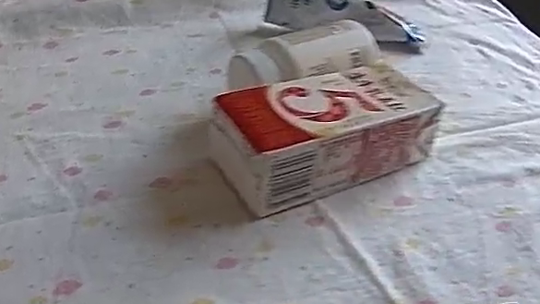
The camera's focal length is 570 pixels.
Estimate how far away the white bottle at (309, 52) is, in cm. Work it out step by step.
Physical span ≈ 8.9 cm
Endpoints: (227, 73), (373, 37)
Apparent span = √((373 - 227)² + (73 - 37)²) = 150 px
Distance from the camera = focal length · physical span / apparent span = 570 · 8.9 / 150 = 33.8 cm
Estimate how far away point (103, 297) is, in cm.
22.7
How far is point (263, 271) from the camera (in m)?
0.245
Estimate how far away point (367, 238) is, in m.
0.265
